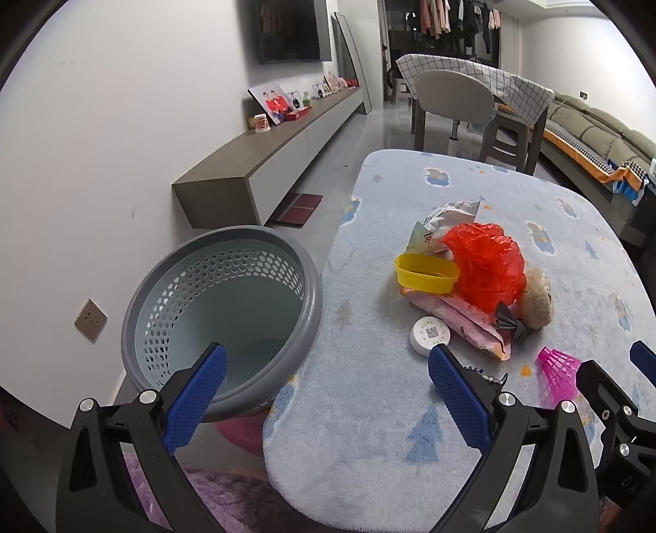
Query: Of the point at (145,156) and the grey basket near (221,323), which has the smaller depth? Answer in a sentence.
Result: That would be the grey basket near (221,323).
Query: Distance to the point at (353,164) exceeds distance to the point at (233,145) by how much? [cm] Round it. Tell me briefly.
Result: 64 centimeters.
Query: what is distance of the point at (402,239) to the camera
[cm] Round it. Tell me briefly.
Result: Depth: 33 centimeters.
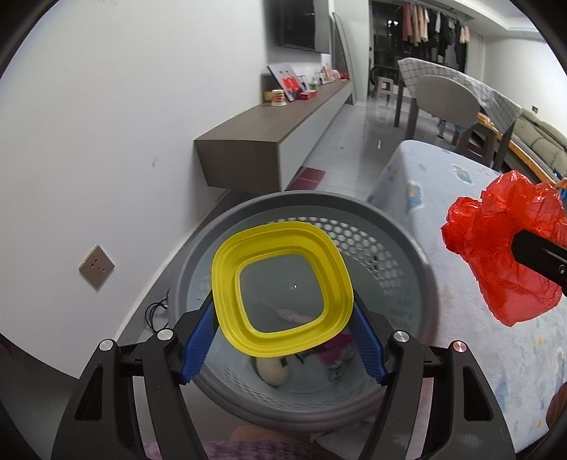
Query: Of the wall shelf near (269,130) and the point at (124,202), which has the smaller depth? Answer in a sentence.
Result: That would be the point at (124,202).
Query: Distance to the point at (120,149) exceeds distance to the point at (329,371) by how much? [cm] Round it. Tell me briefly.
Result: 7 centimeters.
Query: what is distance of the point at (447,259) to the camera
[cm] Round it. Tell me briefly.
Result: Depth: 21 centimeters.
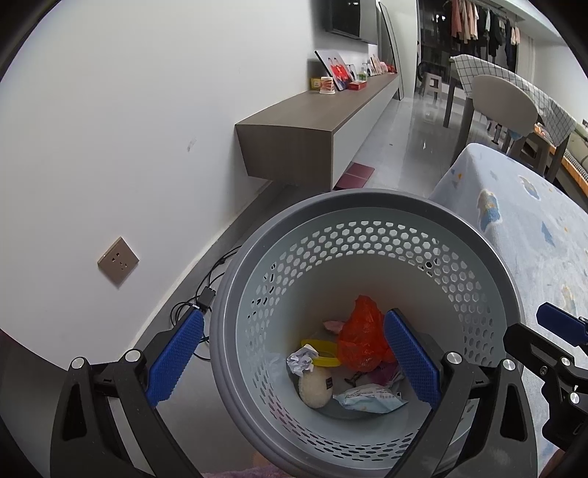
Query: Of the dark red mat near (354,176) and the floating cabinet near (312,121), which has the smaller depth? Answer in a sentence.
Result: That would be the floating cabinet.
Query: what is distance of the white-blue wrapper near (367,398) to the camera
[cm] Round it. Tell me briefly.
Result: Depth: 25 centimeters.
